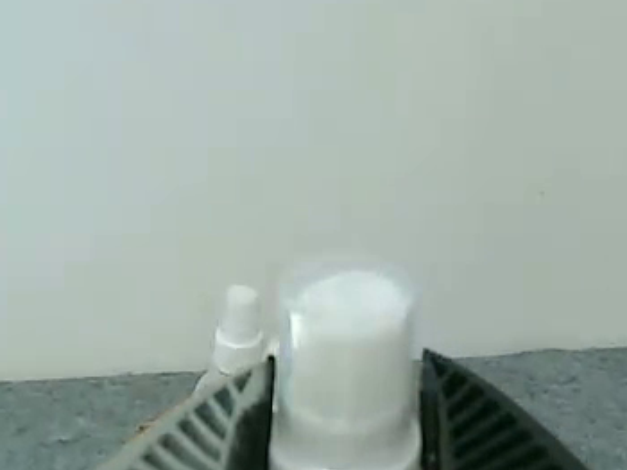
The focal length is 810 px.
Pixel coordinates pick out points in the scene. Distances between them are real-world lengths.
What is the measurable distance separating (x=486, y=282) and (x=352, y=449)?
1.654 feet

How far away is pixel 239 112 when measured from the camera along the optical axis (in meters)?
0.517

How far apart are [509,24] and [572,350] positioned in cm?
27.1

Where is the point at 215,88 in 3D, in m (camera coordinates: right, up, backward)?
(-0.060, 0.091, -0.508)

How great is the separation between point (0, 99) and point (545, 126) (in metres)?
0.354

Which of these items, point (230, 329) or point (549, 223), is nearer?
point (230, 329)

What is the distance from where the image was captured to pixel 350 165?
21.54 inches

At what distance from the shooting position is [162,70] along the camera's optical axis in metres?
0.497

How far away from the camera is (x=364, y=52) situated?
51.8 centimetres

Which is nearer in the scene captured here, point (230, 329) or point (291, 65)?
point (230, 329)

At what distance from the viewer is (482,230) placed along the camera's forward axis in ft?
1.933

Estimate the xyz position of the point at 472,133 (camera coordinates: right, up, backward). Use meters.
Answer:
(0.110, 0.071, -0.556)

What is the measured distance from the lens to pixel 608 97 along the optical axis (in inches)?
22.29

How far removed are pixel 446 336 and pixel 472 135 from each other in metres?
0.161

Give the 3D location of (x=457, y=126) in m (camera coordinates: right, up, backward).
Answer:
(0.099, 0.075, -0.552)

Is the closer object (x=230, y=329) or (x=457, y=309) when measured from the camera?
(x=230, y=329)

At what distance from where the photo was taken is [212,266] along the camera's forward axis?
1.825 feet

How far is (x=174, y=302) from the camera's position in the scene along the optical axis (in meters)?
0.560

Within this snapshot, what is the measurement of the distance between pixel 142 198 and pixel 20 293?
0.099 meters

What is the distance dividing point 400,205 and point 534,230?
0.111 meters

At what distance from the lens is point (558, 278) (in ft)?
2.036
